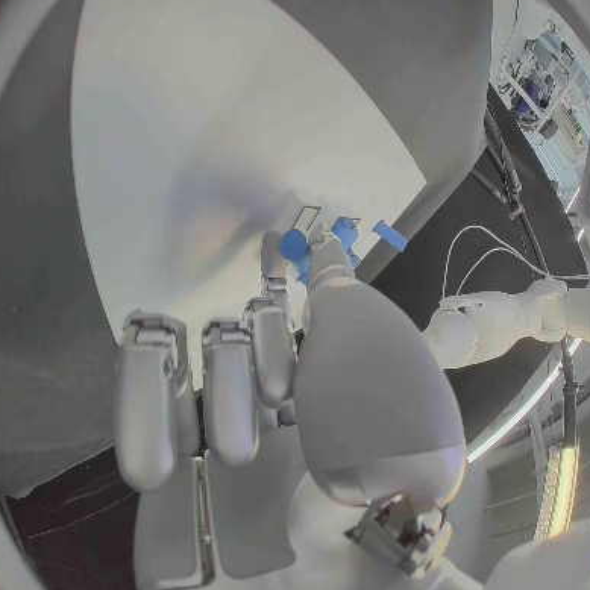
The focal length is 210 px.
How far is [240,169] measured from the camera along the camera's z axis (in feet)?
0.29

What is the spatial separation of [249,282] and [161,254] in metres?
0.09

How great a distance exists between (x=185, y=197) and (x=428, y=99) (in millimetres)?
189

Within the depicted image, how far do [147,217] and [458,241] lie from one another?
781 mm

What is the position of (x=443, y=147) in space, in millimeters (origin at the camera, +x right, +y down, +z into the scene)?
(201, -166, 209)

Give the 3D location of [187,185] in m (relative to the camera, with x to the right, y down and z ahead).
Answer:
(-0.047, -0.038, 0.077)

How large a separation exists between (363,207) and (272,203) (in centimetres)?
11.8

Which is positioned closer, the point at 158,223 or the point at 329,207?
the point at 158,223

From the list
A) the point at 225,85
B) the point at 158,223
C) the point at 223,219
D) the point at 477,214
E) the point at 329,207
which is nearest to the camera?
the point at 225,85

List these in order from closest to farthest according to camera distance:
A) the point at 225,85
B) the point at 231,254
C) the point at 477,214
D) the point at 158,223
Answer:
the point at 225,85, the point at 158,223, the point at 231,254, the point at 477,214

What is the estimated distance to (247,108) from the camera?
2.70 inches

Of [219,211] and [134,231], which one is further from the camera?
[219,211]

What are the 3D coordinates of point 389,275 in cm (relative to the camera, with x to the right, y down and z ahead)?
(34.9, -6.1, 71.2)

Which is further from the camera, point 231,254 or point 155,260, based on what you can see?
point 231,254

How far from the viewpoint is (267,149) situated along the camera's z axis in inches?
3.50

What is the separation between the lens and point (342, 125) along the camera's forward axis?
0.333ft

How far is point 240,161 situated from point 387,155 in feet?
0.44

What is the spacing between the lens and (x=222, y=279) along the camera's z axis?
0.14 m

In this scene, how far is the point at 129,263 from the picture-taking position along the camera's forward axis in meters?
0.08

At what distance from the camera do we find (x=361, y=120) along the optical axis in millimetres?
107

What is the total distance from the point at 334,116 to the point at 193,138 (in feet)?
0.24

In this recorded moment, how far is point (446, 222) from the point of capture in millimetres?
554

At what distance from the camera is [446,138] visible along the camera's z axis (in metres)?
0.19
